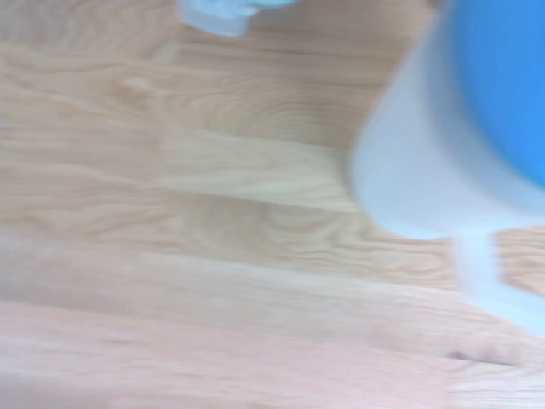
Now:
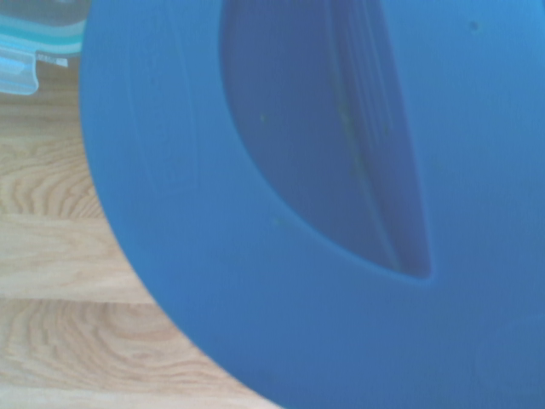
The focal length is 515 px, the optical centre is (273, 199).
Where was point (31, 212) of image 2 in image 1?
[215, 129]
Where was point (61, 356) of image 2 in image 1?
[231, 236]
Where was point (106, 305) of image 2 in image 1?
[267, 204]
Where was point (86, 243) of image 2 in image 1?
[253, 156]
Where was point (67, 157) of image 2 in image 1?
[242, 89]
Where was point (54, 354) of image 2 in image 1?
[227, 234]
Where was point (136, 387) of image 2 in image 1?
[284, 265]
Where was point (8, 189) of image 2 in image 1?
[197, 109]
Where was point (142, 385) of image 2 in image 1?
[288, 264]
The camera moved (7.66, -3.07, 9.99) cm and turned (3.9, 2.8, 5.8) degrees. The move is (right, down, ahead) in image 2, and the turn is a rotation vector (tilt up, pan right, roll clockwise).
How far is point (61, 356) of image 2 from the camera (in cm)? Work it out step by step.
Same point in image 1: (231, 236)
Lens distortion: small
Without the rotation = (231, 236) rotated by (-3.9, -2.8, -5.8) degrees = (211, 277)
Shift in x = 211 - 61 = 150 px
Pixels from centre = 211 - 273 = -62 px
Depth = (focal length · move right - pixels from centre · move ahead) / shift = (515 · 7.66 - (-62) · 9.99) / 150 = (3944.9 - (-619.38)) / 150 = 4564.28 / 150 = 30.4 cm
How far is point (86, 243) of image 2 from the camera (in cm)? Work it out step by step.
Same point in image 1: (253, 156)
Lens distortion: small
Without the rotation = (253, 156) rotated by (-3.9, -2.8, -5.8) degrees = (225, 195)
Shift in x = 225 - 86 = 139 px
Pixels from centre = 225 - 273 = -48 px
Depth = (focal length · move right - pixels from centre · move ahead) / shift = (515 · 7.66 - (-48) · 9.99) / 139 = (3944.9 - (-479.52)) / 139 = 4424.42 / 139 = 31.8 cm
